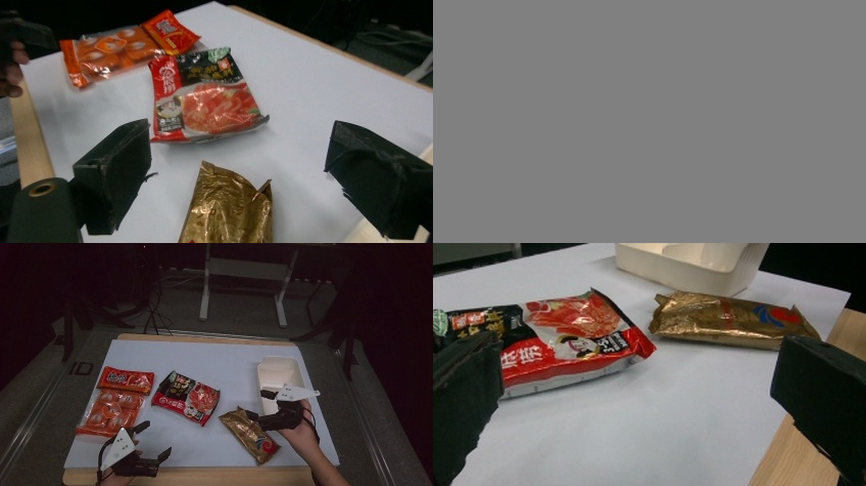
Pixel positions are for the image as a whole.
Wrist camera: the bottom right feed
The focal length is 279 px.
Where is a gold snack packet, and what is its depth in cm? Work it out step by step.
Position in the image: (730, 316)
Edges: (655, 312), (818, 332)
Size in the image = sqrt((818 - 655)^2 + (332 - 312)^2) = 164 px
True size: about 18.5 cm
Depth = focal length * true size / size in the image = 279 * 18.5 / 164 = 31.5 cm
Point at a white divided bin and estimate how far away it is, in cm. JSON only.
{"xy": [692, 249], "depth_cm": 48.7}
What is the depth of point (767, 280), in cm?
50.0
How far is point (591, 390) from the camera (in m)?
0.249
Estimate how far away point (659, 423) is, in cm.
22.1
